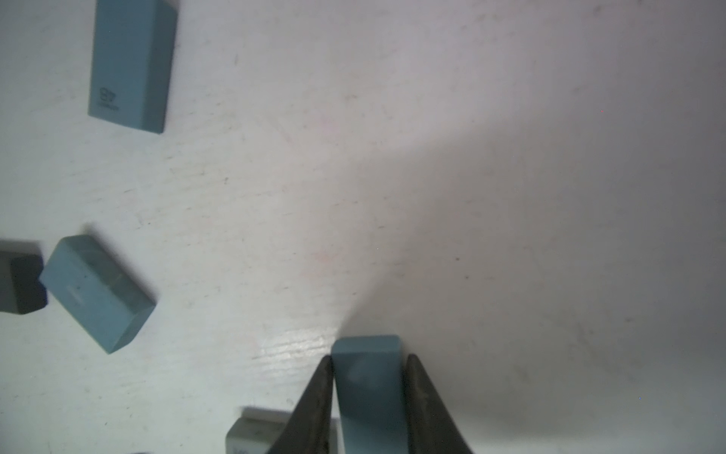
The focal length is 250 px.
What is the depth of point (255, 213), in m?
0.089
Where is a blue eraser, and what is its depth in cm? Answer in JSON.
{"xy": [366, 358], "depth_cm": 8.3}
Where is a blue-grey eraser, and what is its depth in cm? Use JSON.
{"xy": [134, 33], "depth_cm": 8.3}
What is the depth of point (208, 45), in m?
0.083
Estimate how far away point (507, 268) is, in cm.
8.0
